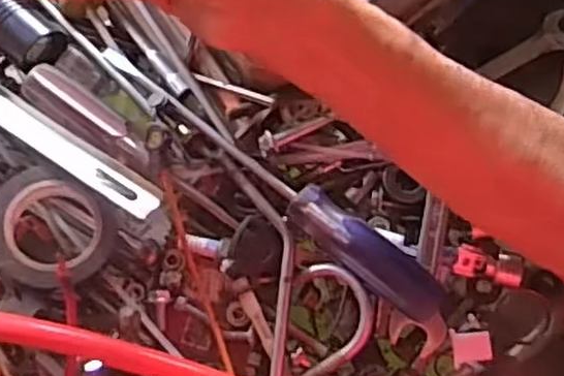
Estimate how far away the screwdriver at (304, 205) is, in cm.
40.5
